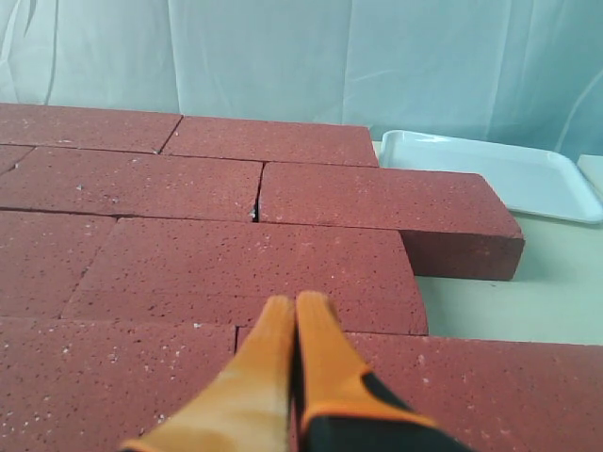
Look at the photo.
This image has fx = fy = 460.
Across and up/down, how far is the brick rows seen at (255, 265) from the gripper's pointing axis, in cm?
3.0 left; 9.0 down

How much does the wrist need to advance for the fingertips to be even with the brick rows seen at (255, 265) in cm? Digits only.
20.9

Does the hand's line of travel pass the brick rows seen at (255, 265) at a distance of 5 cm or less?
No

